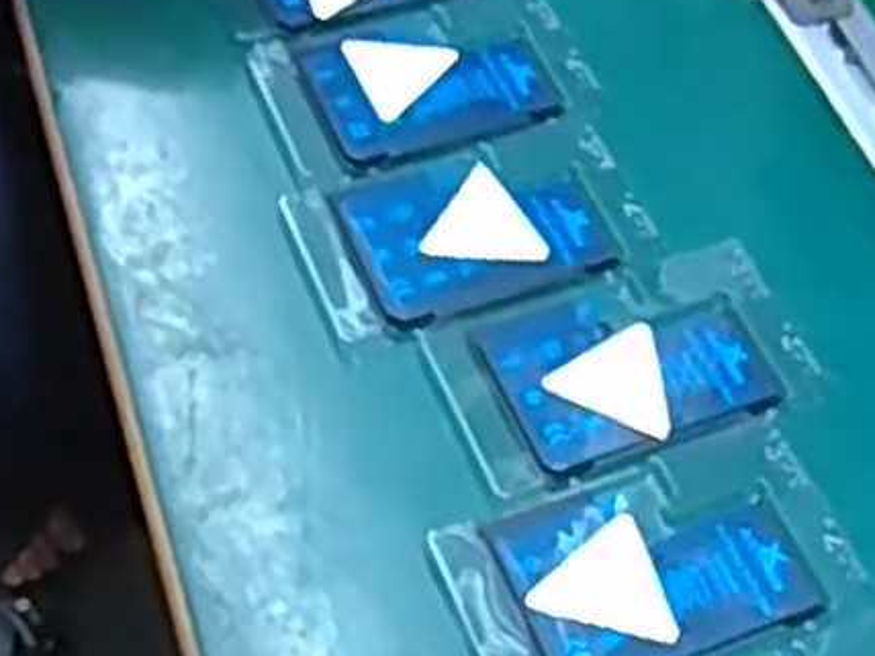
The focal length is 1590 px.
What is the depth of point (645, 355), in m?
0.55
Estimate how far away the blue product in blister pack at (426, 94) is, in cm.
63.0
